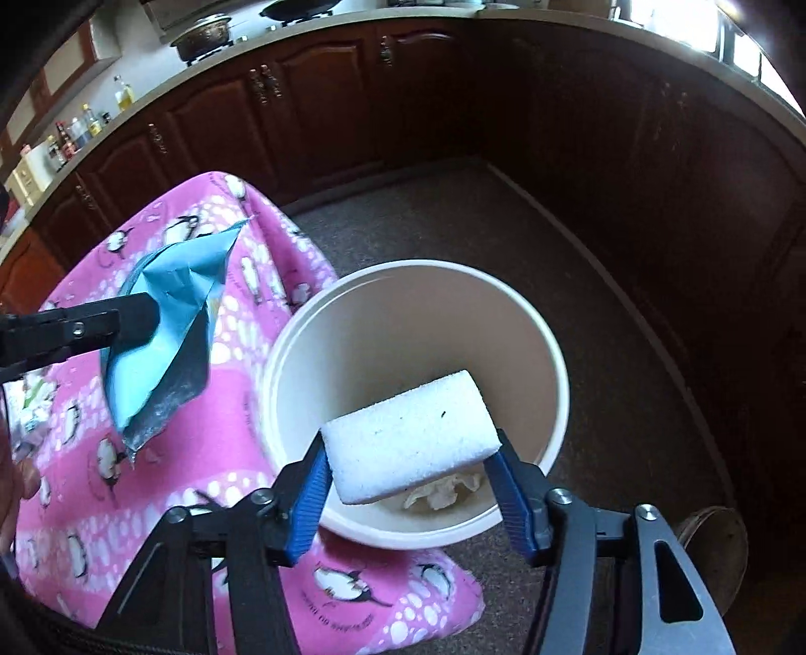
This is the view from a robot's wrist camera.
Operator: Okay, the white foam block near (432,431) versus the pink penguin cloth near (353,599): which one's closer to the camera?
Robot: Pretty sure it's the white foam block.
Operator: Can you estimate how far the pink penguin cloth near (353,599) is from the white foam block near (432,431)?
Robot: It's about 15.5 centimeters.
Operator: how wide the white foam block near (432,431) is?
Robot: Looks like 3.2 centimeters.
